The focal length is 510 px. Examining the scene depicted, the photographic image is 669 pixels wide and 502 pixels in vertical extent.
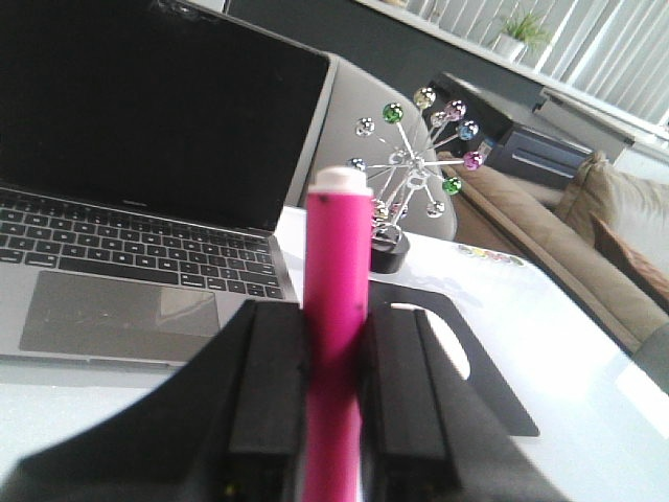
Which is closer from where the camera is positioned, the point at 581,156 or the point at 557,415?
the point at 557,415

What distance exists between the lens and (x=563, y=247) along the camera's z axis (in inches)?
51.12

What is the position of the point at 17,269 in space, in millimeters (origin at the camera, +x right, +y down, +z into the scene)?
(-241, 31, 391)

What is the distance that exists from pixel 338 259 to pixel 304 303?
1.3 cm

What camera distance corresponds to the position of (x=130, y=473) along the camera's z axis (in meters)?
0.06

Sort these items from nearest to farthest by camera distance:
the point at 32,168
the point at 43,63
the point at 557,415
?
the point at 43,63 → the point at 32,168 → the point at 557,415

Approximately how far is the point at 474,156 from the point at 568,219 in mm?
1105

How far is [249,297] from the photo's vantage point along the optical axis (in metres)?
0.48

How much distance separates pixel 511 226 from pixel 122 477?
1450mm

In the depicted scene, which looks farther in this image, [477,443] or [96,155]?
[96,155]

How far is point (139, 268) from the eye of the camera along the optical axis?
1.472 feet

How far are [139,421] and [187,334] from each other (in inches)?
13.79

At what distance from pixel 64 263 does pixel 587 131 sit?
2.18m

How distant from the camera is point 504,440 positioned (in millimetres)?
74

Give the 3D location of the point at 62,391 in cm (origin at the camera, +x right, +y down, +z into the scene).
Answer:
(-17.5, 10.5, 33.2)

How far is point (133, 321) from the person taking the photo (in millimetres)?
393

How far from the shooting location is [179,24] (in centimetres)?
46.9

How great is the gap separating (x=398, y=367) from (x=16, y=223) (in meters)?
0.44

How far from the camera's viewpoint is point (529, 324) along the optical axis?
685mm

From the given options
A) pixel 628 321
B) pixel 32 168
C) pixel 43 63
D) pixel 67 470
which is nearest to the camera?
pixel 67 470

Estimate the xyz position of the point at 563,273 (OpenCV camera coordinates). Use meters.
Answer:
(0.553, 0.111, 1.249)

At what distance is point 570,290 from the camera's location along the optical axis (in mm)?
1217
